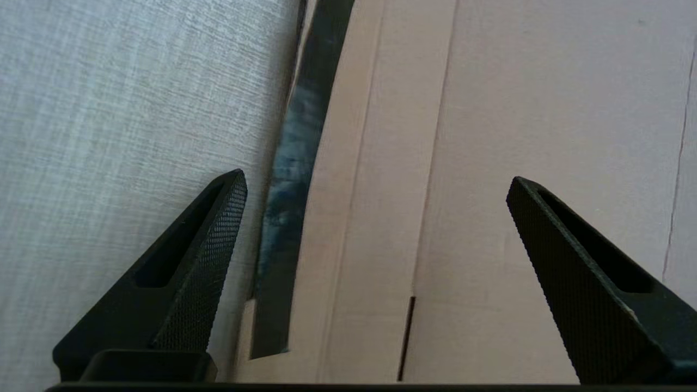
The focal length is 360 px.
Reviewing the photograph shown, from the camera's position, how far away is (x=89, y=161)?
128 millimetres

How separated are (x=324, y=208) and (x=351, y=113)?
1.85 inches

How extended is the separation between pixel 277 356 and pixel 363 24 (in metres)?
0.156

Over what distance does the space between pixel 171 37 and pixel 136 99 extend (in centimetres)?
2.8

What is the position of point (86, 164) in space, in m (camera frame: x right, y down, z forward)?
(-0.095, -0.014, 0.127)

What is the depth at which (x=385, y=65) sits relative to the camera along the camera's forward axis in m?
0.173

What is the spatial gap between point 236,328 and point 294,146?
0.269 ft

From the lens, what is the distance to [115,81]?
5.12 inches

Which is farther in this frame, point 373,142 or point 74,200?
point 373,142

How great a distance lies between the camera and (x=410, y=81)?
0.178 m

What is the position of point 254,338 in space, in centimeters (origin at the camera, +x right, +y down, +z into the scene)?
(-3.9, 5.6, 14.5)

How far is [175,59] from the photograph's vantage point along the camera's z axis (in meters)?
0.138

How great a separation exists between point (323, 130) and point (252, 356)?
102 millimetres

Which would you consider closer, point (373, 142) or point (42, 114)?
point (42, 114)

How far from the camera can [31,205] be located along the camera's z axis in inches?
4.75

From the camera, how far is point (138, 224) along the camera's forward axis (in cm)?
13.6

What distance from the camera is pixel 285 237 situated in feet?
0.504

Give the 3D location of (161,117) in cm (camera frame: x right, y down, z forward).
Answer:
(-7.3, -3.3, 13.8)

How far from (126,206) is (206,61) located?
0.065m

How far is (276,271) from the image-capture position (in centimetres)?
15.2
